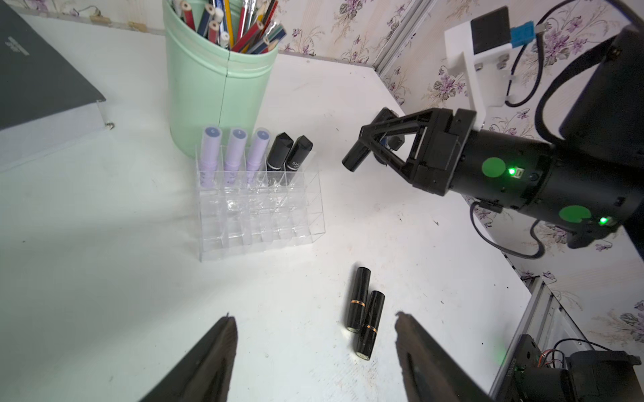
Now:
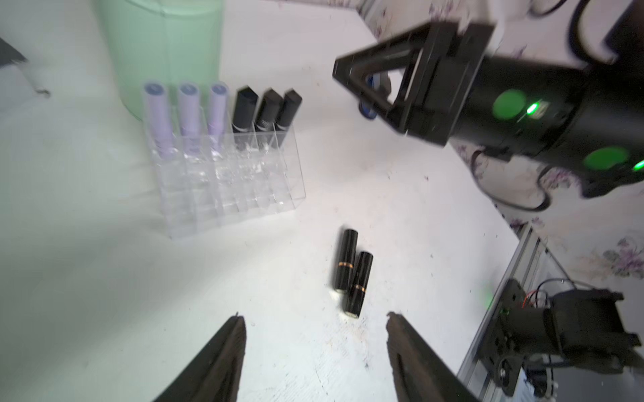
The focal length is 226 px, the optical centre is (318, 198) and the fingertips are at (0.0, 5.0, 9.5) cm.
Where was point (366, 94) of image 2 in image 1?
[384, 153]
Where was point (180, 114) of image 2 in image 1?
[227, 152]
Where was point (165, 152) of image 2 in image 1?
[207, 183]
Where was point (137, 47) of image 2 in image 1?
[199, 97]
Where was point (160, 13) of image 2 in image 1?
[225, 74]
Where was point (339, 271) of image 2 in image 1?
[352, 309]
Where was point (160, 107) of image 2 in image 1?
[213, 145]
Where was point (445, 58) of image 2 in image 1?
[442, 133]
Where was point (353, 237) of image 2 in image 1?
[366, 275]
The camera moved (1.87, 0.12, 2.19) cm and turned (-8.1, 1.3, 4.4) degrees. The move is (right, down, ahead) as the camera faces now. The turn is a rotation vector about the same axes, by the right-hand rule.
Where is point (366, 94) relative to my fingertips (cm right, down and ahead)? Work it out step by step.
In image 1: (384, 153)
Lens distortion: small, but non-square pixels can throw off triangulation
Depth ≈ 17.5 cm
Right of the camera ≈ 3.7 cm
Down from the camera ≈ -7.5 cm
Offset = (right, down, depth) - fingertips = (3.7, -7.5, 17.5) - (0.0, 5.0, 9.5) = (3.7, -12.5, 8.0) cm
Is that point where the fingertips would close? no
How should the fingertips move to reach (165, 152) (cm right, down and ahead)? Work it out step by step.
In image 1: (207, 183)
Lens distortion: small
Corrected for the turn = (207, 183) rotated by (8.1, -1.3, -4.4) degrees = (196, 159)
Parallax in x = 196 - 165 = 31 px
Pixels from centre = 196 - 318 = -122 px
Depth = (focal length · move right - pixels from centre · move ahead) / parallax = (226 · 1.87 - (-122) · 2.19) / 31 = (422.62 - (-267.18)) / 31 = 689.8 / 31 = 22.3 cm
Right of the camera ≈ -15.0 cm
Down from the camera ≈ -4.2 cm
Offset = (right, down, depth) - fingertips = (-15.0, -4.2, 22.3) - (0.0, 5.0, 9.5) = (-15.0, -9.2, 12.8) cm
Is that point where the fingertips would close? no
